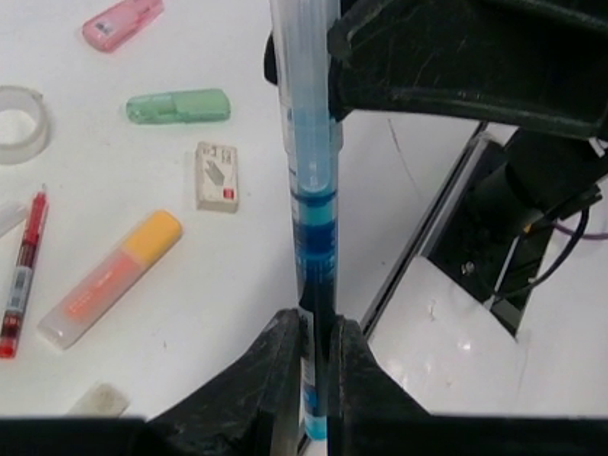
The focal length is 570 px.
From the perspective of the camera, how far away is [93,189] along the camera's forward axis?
0.423m

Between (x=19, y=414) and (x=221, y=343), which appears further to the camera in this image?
(x=221, y=343)

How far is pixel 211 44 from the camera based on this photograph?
536 mm

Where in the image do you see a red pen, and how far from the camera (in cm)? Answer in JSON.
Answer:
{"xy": [21, 273], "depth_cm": 36.8}

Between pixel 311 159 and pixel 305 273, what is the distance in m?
0.030

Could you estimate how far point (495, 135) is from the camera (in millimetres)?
642

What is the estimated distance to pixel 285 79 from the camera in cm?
9.8

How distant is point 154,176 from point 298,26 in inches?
14.68

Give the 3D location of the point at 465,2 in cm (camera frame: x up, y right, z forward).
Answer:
(4.2, 3.0, 10.7)

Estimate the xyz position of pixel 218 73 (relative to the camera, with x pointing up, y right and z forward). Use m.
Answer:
(0.137, -0.076, 0.522)

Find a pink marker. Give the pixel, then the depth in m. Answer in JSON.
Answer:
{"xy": [122, 21], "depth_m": 0.490}

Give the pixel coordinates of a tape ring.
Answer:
(10,124)

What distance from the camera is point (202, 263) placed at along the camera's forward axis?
0.430 meters

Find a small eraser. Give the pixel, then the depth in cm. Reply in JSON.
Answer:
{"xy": [216, 176], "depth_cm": 45.3}

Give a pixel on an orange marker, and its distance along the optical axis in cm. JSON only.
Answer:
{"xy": [111, 279], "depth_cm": 38.2}

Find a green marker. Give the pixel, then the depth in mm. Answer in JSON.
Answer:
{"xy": [177, 105], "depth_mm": 474}

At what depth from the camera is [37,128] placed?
408 mm

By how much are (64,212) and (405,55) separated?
1.163ft

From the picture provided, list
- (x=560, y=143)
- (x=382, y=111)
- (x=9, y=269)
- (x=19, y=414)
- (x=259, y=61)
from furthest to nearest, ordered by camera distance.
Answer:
(x=259, y=61), (x=560, y=143), (x=9, y=269), (x=19, y=414), (x=382, y=111)

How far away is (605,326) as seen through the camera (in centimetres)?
58.1

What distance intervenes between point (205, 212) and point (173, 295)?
0.244ft

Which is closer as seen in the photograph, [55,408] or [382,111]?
[382,111]

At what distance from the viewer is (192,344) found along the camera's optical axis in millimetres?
398
